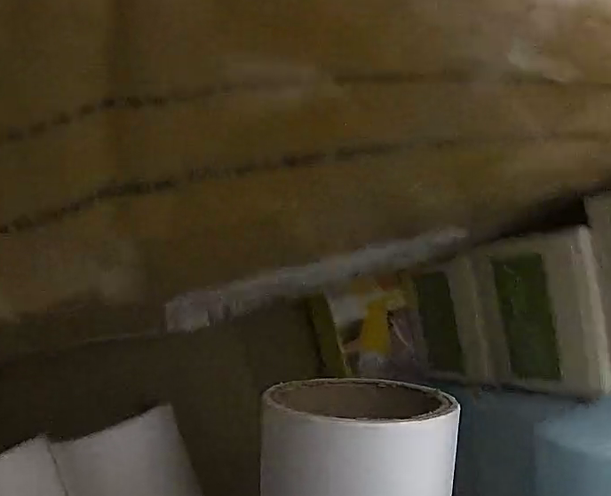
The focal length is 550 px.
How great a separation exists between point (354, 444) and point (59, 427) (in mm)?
127

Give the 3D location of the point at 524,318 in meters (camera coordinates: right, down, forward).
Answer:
(0.057, 0.017, 0.135)

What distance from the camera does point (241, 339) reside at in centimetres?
19.2

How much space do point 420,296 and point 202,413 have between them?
0.281 ft

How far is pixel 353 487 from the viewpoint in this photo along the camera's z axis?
0.09 m

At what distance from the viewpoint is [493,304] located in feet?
0.48

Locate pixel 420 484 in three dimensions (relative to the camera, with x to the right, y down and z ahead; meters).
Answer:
(0.020, 0.041, 0.087)

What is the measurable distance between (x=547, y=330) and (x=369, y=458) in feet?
0.22

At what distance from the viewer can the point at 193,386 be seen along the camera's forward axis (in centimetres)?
18.4

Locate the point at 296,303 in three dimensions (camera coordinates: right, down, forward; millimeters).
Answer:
(-3, 20, 197)

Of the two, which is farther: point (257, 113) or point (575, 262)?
point (575, 262)

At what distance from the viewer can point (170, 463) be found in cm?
14.1

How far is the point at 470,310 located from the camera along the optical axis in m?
0.16

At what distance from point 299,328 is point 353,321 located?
0.067ft

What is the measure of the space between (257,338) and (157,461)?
6.5 centimetres

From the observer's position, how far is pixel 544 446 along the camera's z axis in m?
0.10

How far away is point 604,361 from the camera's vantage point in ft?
0.37

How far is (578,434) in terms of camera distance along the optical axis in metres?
0.10

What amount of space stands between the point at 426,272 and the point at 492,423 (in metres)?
0.06
